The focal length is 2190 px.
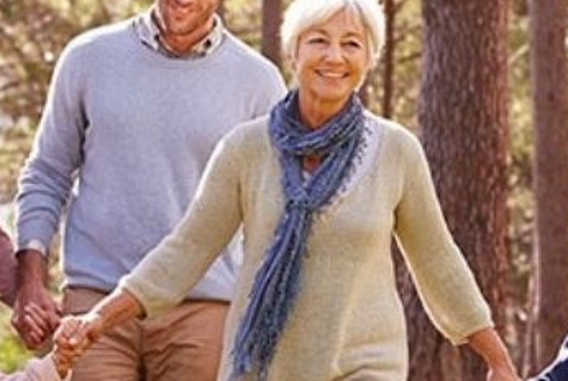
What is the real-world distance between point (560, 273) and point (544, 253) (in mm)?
277

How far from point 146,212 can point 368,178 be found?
1084mm

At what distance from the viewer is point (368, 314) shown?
570 cm

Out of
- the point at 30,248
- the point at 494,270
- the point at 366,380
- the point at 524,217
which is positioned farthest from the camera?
the point at 524,217

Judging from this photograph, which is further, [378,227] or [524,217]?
[524,217]

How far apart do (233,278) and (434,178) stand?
4303 millimetres

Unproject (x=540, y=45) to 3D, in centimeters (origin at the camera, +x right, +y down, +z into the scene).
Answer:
(205, -116, 1764)

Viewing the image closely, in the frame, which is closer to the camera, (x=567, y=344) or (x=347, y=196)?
(x=347, y=196)

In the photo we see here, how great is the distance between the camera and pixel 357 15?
225 inches

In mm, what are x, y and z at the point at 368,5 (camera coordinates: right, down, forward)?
(220, -483, 5759)

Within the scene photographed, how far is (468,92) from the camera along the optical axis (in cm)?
1082

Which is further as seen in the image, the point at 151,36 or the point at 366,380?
the point at 151,36

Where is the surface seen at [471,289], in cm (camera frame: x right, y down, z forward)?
(51, 27, 600)

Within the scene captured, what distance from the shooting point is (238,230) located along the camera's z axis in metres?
6.13

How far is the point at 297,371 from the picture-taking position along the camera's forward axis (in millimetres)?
5689

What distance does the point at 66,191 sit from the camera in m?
6.91

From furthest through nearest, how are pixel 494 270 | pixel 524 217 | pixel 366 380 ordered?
pixel 524 217 → pixel 494 270 → pixel 366 380

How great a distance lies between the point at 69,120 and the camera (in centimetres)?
682

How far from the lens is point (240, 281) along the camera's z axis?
5.84 meters

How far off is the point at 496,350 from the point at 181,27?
4.69 feet

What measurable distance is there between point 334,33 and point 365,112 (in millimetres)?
278

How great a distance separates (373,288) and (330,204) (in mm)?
250

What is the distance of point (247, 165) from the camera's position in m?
5.90
